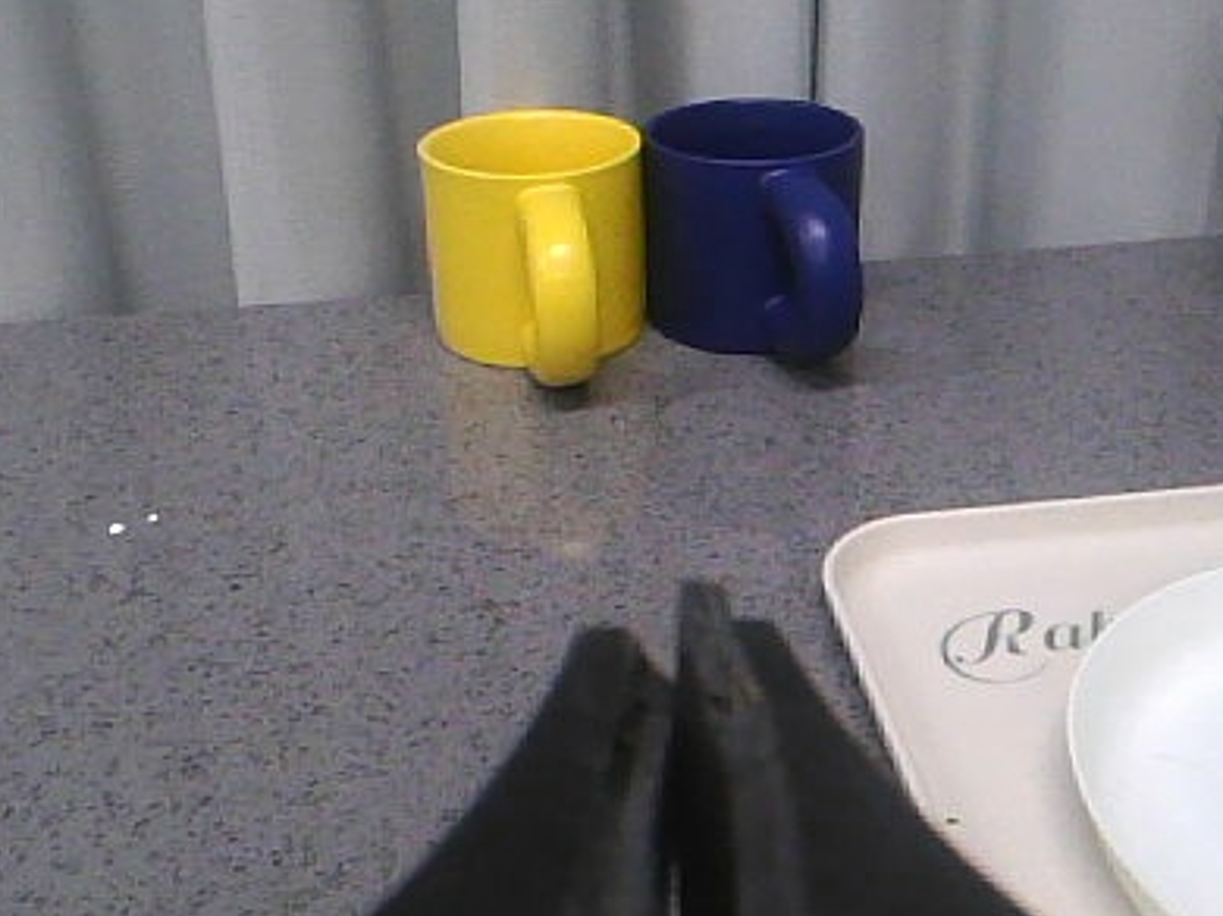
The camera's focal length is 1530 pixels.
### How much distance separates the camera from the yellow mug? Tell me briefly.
56.2 cm.

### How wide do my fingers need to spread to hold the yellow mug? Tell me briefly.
8.4 cm wide.

